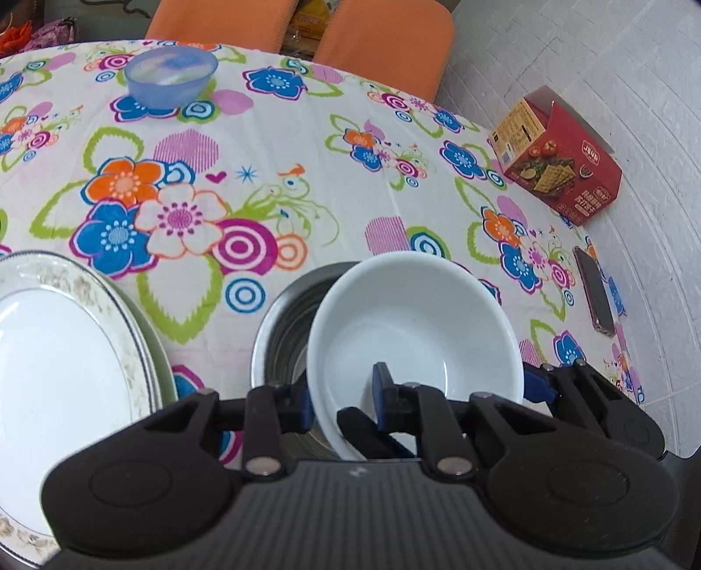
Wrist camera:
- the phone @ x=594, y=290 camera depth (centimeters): 43.7
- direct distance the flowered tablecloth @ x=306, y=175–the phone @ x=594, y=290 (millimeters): 469
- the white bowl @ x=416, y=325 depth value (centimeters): 17.8
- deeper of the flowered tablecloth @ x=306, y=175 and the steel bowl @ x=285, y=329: flowered tablecloth
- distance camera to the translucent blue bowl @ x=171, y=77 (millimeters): 262
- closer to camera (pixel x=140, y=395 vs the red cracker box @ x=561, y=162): pixel x=140, y=395
